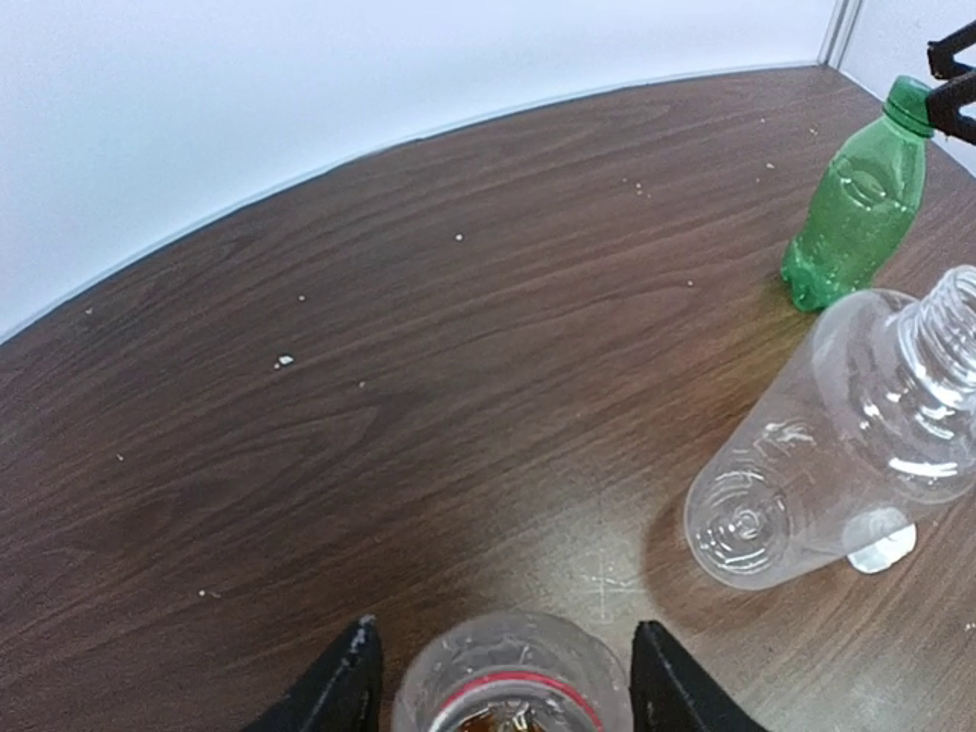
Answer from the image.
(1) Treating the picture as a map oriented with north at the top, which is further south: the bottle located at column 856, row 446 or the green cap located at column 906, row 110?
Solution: The bottle.
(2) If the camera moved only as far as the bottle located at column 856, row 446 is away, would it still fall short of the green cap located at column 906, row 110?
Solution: Yes.
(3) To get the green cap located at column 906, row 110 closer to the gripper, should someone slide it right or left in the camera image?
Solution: Left.
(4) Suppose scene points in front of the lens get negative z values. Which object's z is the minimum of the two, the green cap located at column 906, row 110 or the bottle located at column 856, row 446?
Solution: The green cap.
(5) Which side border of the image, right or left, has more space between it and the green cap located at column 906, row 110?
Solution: Left.
